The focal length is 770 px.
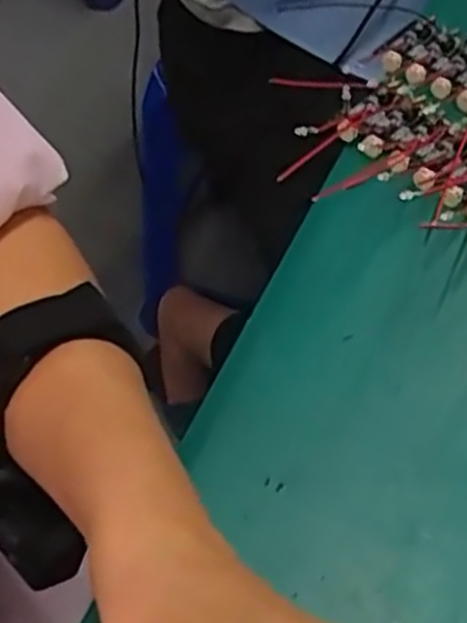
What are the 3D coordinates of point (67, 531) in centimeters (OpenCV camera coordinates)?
(-6.1, 8.2, 29.1)

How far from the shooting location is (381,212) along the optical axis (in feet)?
1.11

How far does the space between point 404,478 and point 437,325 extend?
70 mm

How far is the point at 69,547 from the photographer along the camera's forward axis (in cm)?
29.2

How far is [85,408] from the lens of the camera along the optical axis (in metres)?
0.24

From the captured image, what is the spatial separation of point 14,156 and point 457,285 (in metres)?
0.18

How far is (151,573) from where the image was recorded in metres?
0.18

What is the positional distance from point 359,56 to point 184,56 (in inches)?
8.27

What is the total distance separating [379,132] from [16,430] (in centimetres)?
22.4

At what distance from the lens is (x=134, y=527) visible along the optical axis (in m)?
0.20

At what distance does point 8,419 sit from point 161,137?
2.332 ft

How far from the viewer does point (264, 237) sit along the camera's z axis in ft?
2.52

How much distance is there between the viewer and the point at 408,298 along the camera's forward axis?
1.059 ft

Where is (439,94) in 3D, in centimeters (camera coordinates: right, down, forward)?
(10.6, -11.1, 39.5)

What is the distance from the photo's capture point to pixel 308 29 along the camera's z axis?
0.65 metres

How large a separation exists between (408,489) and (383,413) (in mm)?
32

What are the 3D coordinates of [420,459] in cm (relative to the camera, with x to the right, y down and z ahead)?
(7.2, 5.7, 29.0)

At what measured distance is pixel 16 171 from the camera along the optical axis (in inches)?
11.67
